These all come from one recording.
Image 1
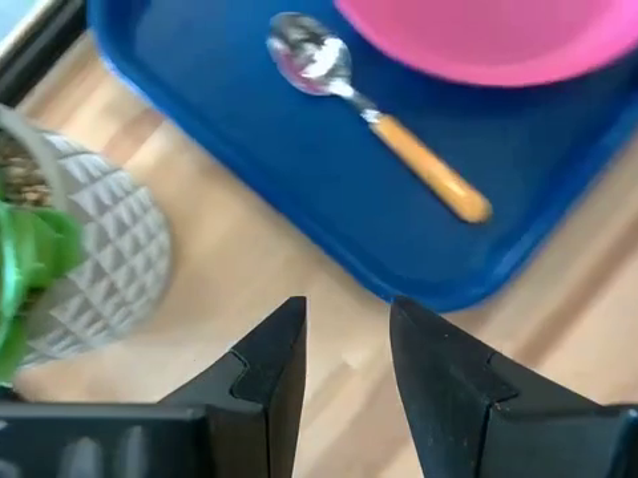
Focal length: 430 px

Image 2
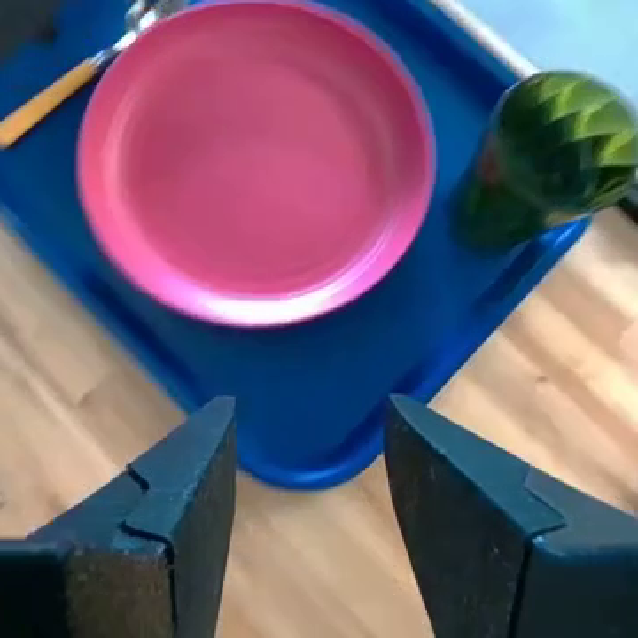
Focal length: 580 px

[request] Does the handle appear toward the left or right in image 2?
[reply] left
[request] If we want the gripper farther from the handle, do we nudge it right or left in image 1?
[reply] left
